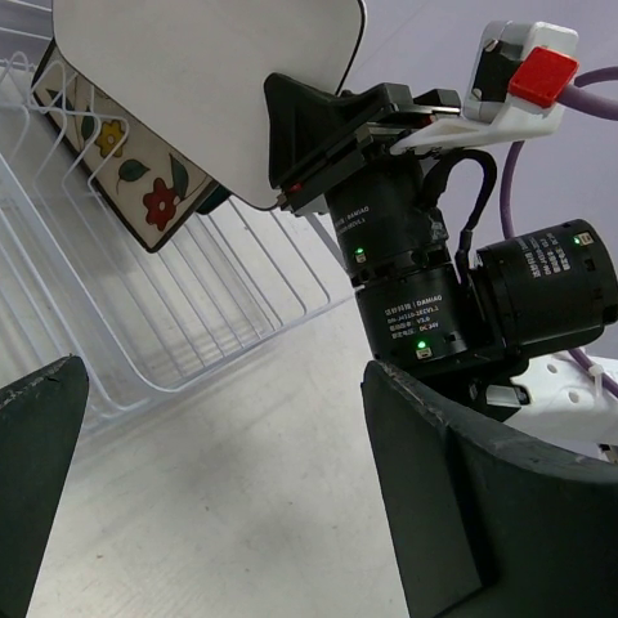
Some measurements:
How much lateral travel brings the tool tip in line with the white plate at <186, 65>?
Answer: Close to 3.4 centimetres left.
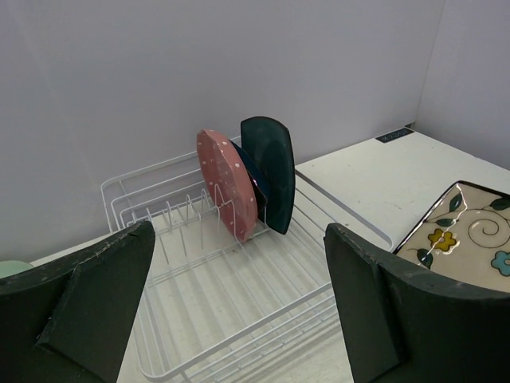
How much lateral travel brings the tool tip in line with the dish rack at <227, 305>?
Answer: Close to 2.6 centimetres left.
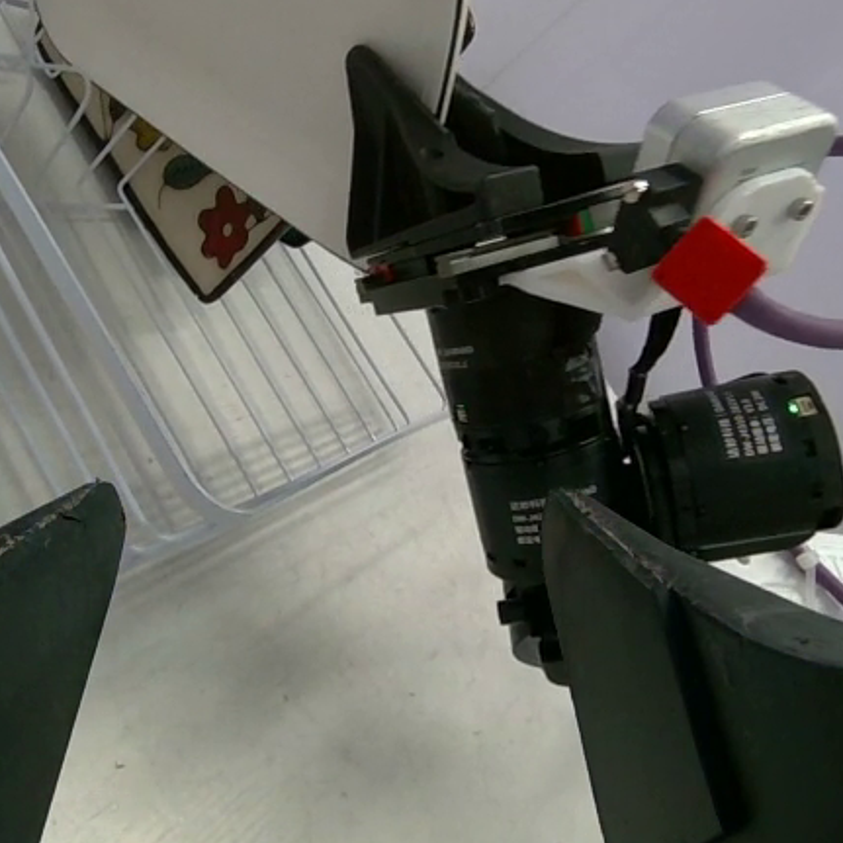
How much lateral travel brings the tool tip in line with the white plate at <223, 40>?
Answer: Close to 5.3 centimetres left.
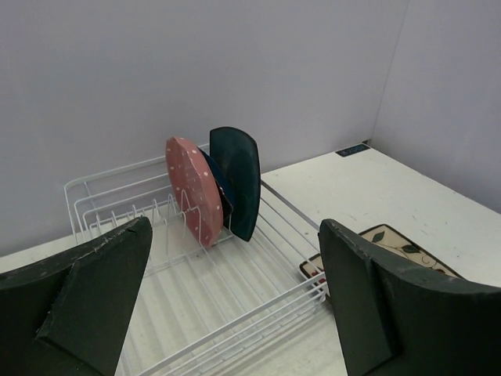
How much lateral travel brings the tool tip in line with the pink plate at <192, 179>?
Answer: Close to 7.7 centimetres left.
